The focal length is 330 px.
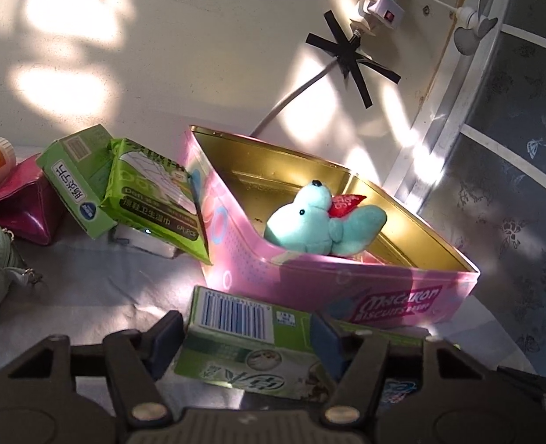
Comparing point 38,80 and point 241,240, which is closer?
point 241,240

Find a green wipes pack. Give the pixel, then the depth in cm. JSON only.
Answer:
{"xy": [152, 196], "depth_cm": 22.8}

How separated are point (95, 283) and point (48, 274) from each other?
3.5 centimetres

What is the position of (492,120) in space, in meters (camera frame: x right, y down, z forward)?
(0.463, -0.216, 0.552)

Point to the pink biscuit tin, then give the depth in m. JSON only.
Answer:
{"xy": [341, 280], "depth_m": 0.215}

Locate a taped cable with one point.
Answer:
[341,54]

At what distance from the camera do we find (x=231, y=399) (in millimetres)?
163

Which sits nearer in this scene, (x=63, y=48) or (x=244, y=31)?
(x=63, y=48)

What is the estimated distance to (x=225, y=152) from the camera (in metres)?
0.457

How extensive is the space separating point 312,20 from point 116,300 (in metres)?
0.474

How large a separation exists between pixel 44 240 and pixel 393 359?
234 mm

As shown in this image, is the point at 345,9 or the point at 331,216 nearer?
the point at 331,216

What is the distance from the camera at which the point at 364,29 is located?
462 mm

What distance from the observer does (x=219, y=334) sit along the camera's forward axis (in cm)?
13.0

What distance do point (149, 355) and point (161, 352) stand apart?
0.011 m

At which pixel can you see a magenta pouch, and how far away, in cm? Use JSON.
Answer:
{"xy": [19, 210], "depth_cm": 19.3}

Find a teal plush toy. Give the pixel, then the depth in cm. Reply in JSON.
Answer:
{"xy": [319, 223], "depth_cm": 28.2}

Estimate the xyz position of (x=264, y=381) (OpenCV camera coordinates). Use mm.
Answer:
(-3, 77, 146)

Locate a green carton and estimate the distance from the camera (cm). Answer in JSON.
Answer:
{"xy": [78, 179], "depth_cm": 20.1}

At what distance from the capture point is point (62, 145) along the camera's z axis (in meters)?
0.191

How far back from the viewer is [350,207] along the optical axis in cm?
29.1

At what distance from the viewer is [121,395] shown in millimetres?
61

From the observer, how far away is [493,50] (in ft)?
1.730
